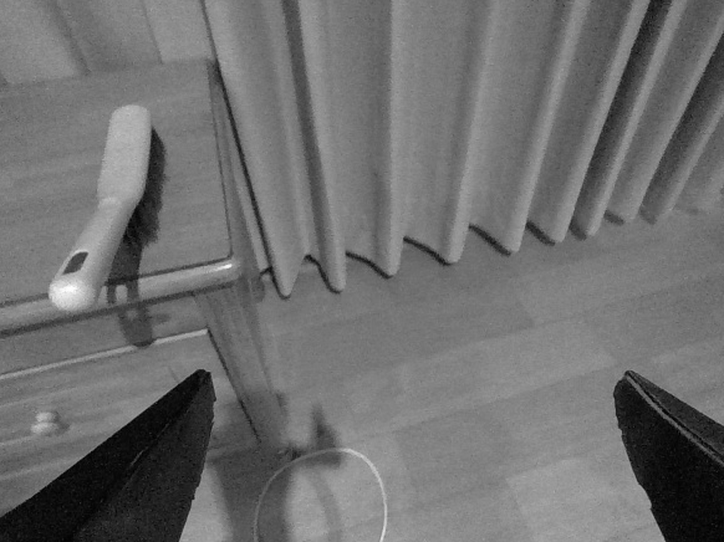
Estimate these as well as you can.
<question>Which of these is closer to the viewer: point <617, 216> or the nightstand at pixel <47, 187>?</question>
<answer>the nightstand at pixel <47, 187></answer>
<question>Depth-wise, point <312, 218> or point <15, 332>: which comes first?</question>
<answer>point <15, 332></answer>
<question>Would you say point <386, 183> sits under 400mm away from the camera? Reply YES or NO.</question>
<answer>NO</answer>
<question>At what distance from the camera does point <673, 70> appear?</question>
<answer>roughly 880mm</answer>
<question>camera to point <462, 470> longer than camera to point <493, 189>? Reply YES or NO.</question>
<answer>NO</answer>
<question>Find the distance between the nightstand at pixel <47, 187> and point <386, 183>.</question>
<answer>roughly 538mm</answer>
